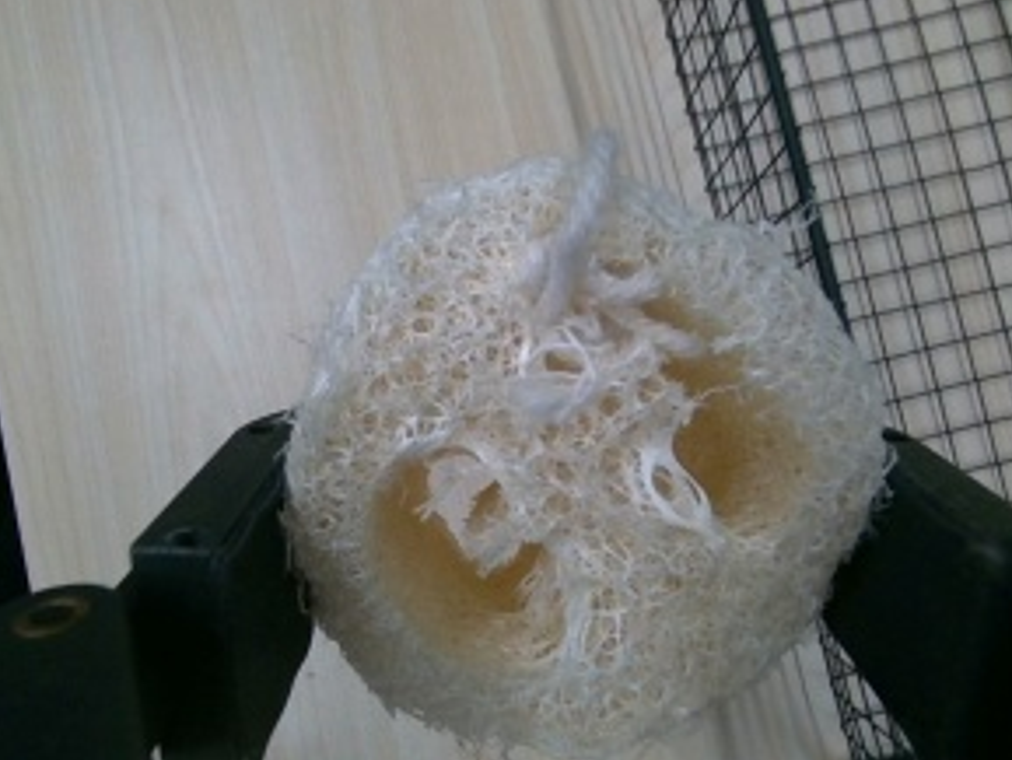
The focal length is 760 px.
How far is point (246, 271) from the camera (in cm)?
25.2
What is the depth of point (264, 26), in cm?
25.7
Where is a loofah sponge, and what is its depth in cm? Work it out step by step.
Pixel: (590, 453)
Edges: (423, 715), (719, 226)
Apparent span = sqrt((719 - 423)^2 + (715 - 226)^2) = 572 px
True span: about 5.3 cm
Depth = focal length * true span / apparent span = 760 * 5.3 / 572 = 7.0 cm
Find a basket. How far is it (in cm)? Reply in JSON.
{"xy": [971, 127], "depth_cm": 24.2}
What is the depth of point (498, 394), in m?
0.07
